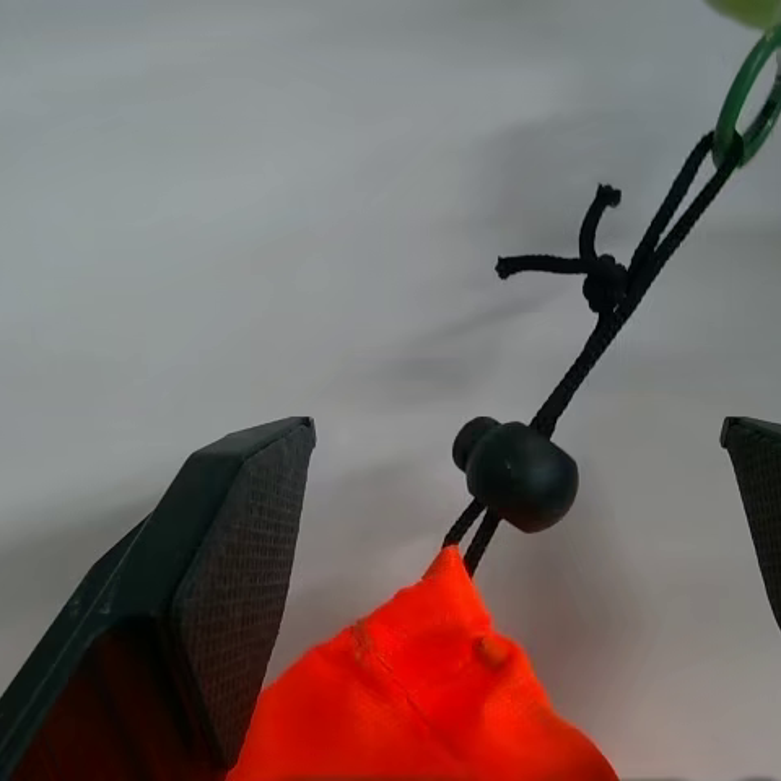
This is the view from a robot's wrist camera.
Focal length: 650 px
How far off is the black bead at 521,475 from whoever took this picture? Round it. 10 cm.
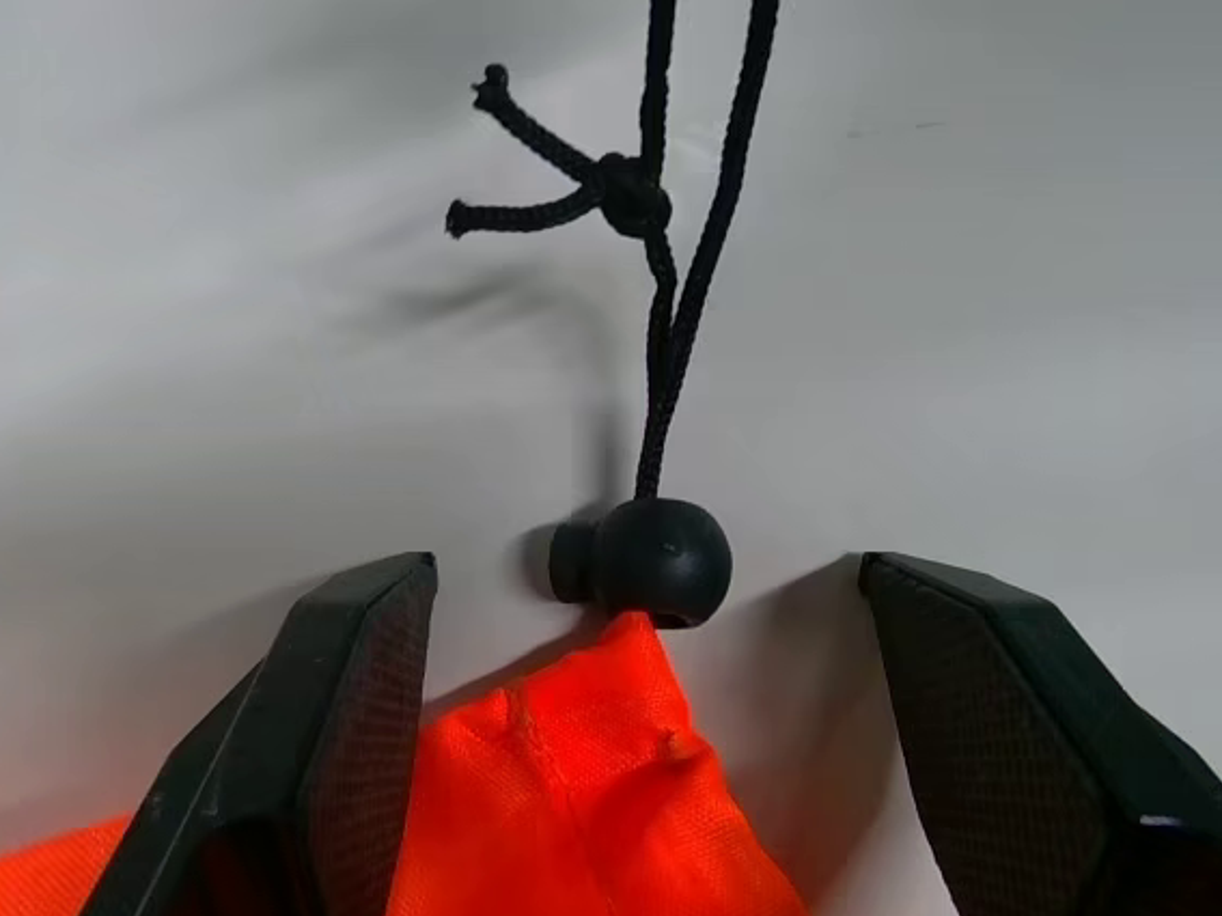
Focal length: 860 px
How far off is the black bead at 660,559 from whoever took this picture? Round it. 9 cm.
